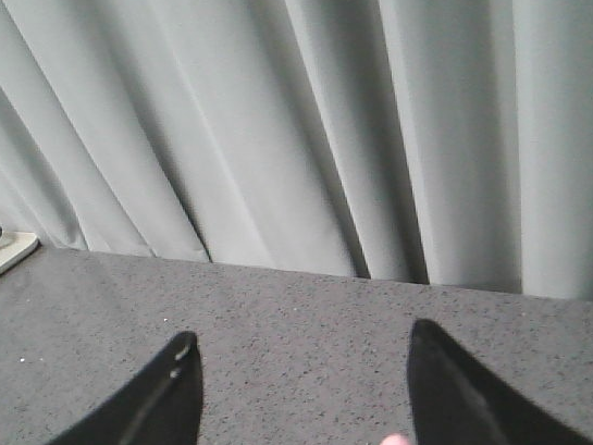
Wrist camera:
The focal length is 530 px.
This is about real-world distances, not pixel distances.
> What is the distance between the point at column 307, row 236 and the point at column 462, row 431, measured point to point? No need to be exact.
479 millimetres
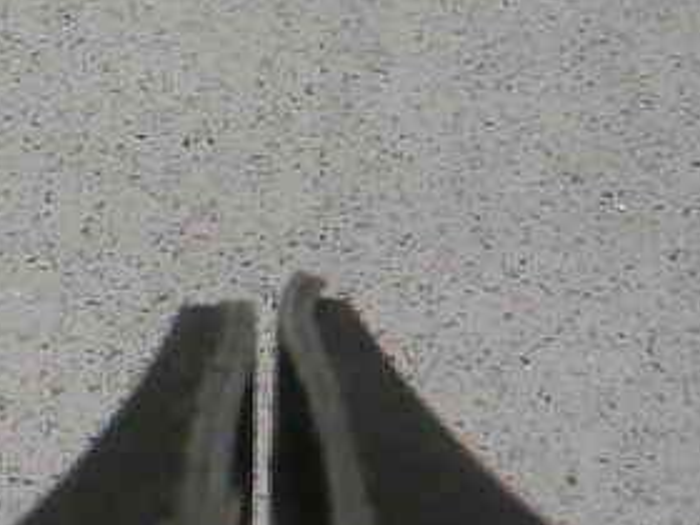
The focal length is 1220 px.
> What is the distance between the point at column 186, row 231 and the point at column 368, row 31, measured point to point? No need to be exact.
107 millimetres
